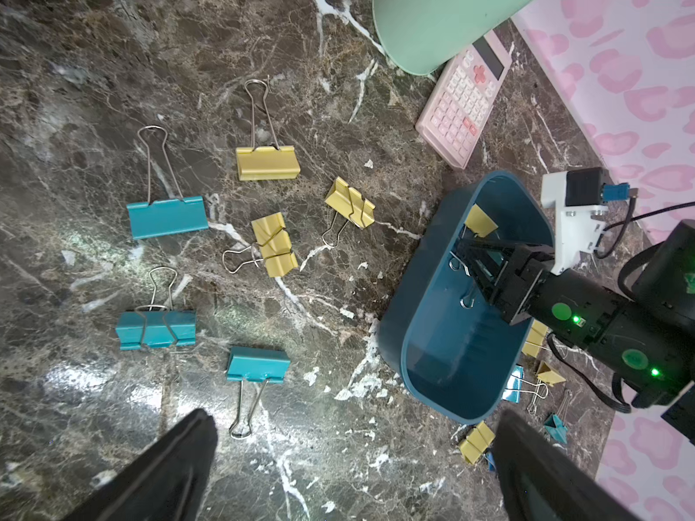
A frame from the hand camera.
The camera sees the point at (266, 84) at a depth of 26 cm.
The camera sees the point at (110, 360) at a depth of 23 cm.
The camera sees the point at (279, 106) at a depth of 27 cm.
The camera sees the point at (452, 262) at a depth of 37 cm.
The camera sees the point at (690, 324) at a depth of 19 cm.
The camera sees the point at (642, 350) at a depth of 21 cm.
